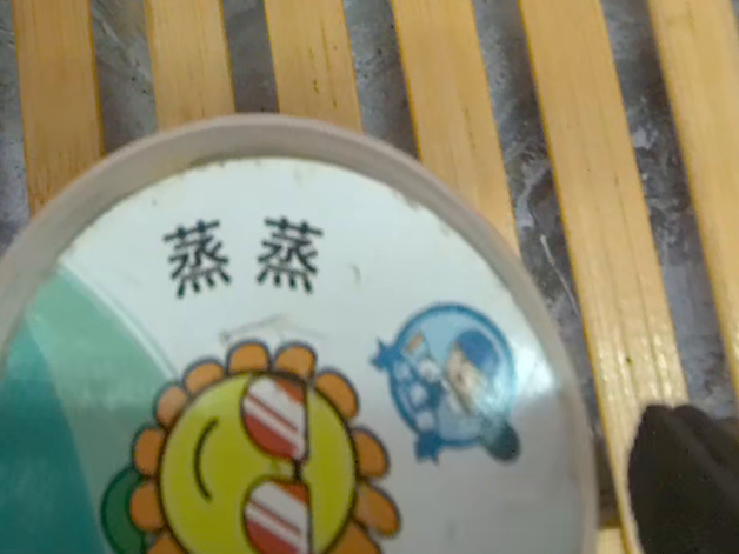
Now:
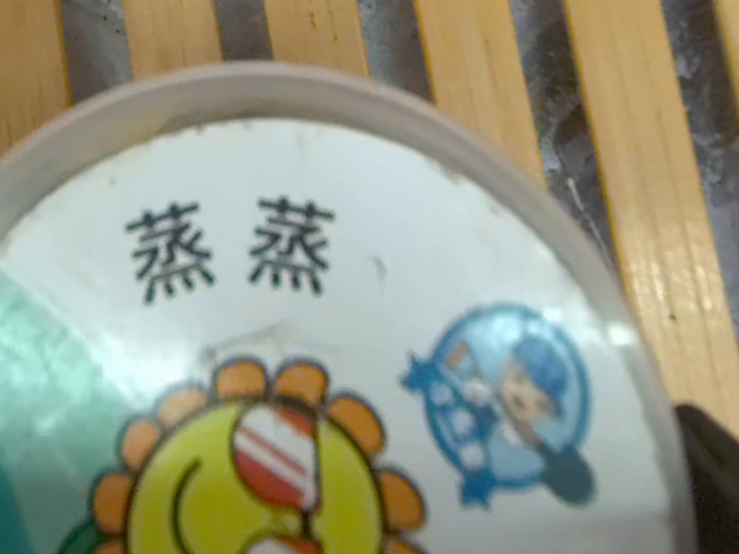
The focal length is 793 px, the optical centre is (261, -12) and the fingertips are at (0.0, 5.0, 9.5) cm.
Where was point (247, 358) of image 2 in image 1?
[254, 341]
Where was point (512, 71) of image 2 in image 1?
[488, 136]
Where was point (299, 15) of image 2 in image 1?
[303, 82]
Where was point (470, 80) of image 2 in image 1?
[451, 143]
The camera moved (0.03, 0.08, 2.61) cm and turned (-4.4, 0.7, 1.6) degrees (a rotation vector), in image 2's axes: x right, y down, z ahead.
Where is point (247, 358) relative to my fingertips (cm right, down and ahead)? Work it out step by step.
Match in image 1: (254, 341)
Lens distortion: small, but non-square pixels can throw off triangulation
Estimated depth ≈ 7.2 cm
Right of the camera ≈ -0.1 cm
Down from the camera ≈ 3.1 cm
Offset = (right, down, depth) - fingertips = (-0.1, 3.1, 7.2) - (0.0, 5.0, 9.5) = (-0.1, -1.9, -2.3) cm
Between the fingers? no
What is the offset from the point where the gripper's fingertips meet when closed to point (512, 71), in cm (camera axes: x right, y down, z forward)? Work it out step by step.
Match in image 1: (488, 136)
Lens distortion: small
With the camera's turn undone = (488, 136) rotated by (4.4, -0.7, -1.6) degrees = (478, 67)
Parallax in x = 478 - 512 = -34 px
Pixels from centre = 478 - 261 = 217 px
Depth = (focal length × move right - pixels from centre × move ahead) / parallax = (793 × 0.03 - 217 × 2.61) / (-34) = (23.79 - 566.37) / (-34) = -542.58 / (-34) = 16.0 cm
Right of the camera = (x - centre x) × depth / focal length = (512 - 261) × 16.0 / 793 = 5.1 cm
Down from the camera = (y - centre y) × depth / focal length = (71 - (-12)) × 16.0 / 793 = 1.7 cm
Offset = (right, down, depth) - fingertips = (5.1, 1.7, 16.0) - (0.0, 5.0, 9.5) = (5.1, -3.3, 6.5) cm
Between the fingers? no
